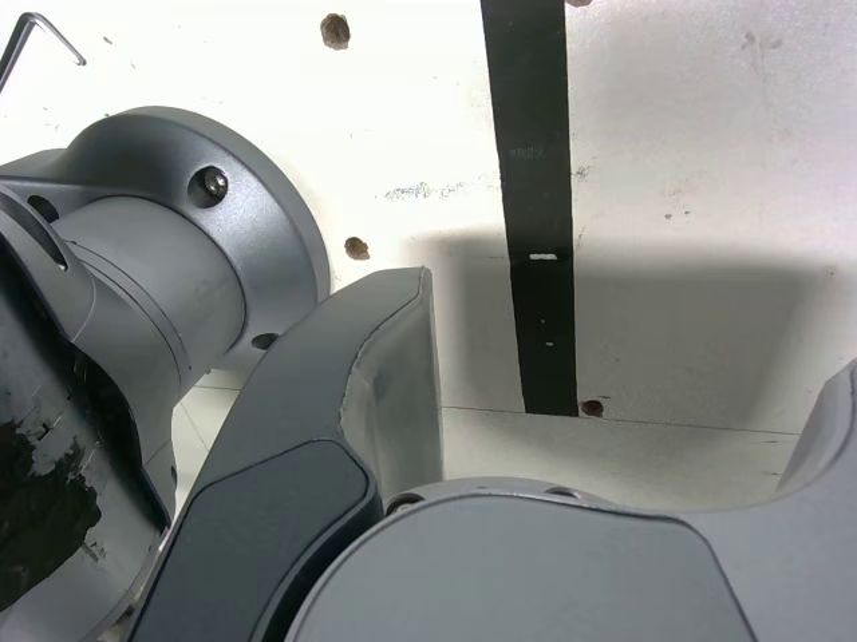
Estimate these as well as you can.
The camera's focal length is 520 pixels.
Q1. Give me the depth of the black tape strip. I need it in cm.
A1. about 13.0 cm

